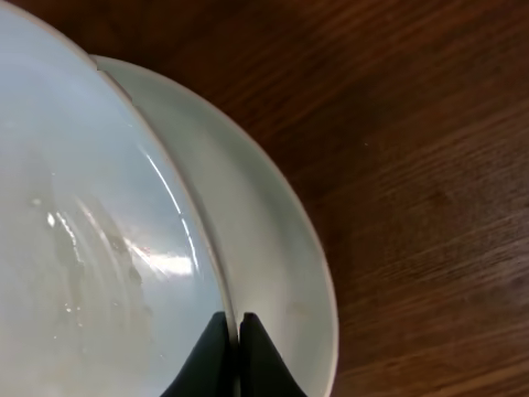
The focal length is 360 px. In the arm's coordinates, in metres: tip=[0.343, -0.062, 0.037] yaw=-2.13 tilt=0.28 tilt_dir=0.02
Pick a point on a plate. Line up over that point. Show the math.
Plate: at (276, 269)
Spot straight below the gripper: (253, 263)
Offset right in the picture: about 0.009 m
Offset up in the picture: about -0.001 m
Picture right, in the arm's axes = (cos(yaw), sin(yaw)) = (cos(-2.13), sin(-2.13)) = (-0.531, -0.848)
Picture up, in the arm's axes = (-sin(yaw), cos(yaw)) = (0.848, -0.531)
Move = offset right * picture right + offset up * picture up = 0.009 * (-0.531, -0.848) + (-0.001) * (0.848, -0.531) = (-0.006, -0.007) m
Goal = tip + move = (0.343, -0.062) + (-0.006, -0.007) = (0.337, -0.069) m
Distance to move = sqrt((-0.006)^2 + (-0.007)^2) = 0.009 m
Lined up before moving (within 0.02 m)? 0.009 < 0.02, so yes
